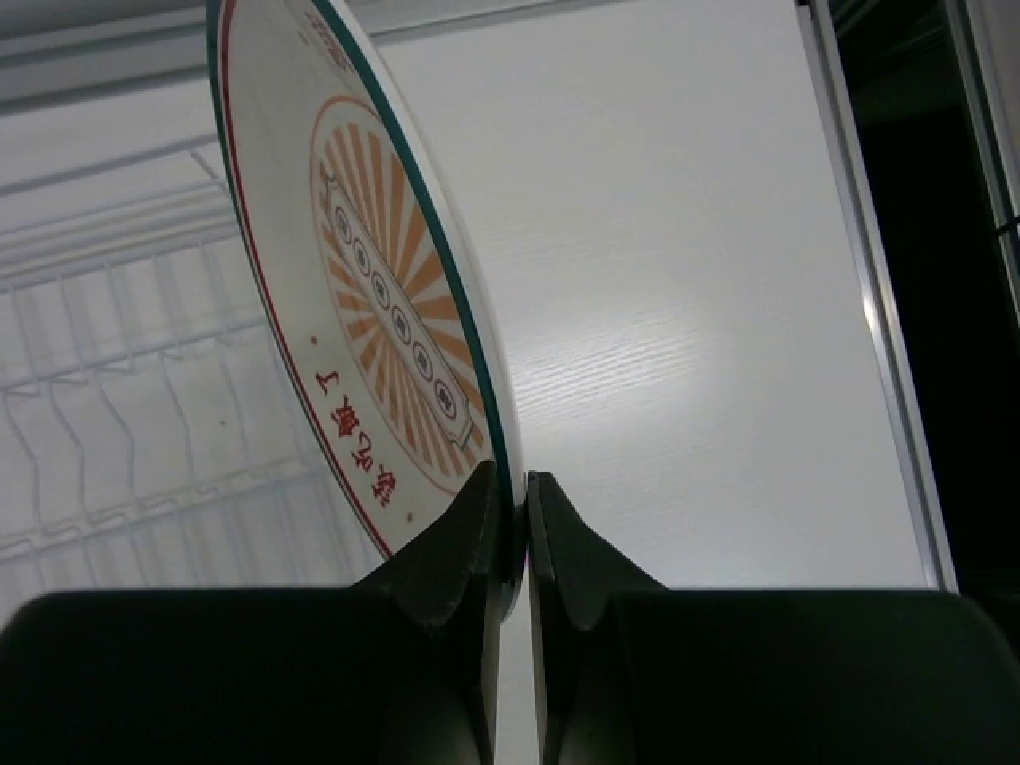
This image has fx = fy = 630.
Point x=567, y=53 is 0.0 cm above the table.
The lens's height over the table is 44.8 cm.
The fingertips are 29.9 cm off the table.
